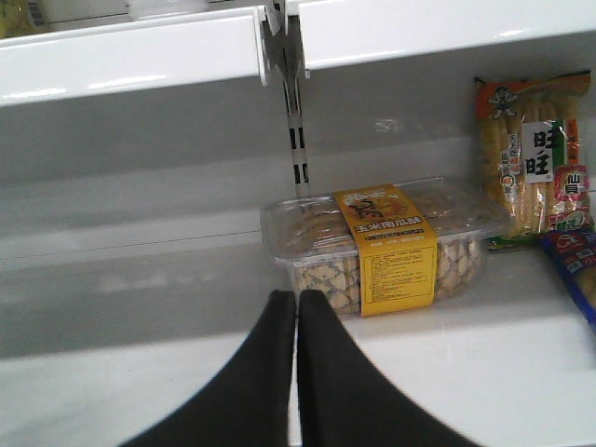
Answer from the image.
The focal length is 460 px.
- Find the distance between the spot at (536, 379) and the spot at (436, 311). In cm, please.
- About 11.3 cm
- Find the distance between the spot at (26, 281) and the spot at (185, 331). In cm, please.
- About 30.0 cm
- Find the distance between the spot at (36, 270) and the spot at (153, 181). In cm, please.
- About 22.5 cm
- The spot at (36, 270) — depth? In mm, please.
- About 668 mm
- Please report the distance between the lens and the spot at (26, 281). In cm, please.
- About 64.4 cm
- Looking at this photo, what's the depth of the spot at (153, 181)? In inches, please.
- About 24.5 in
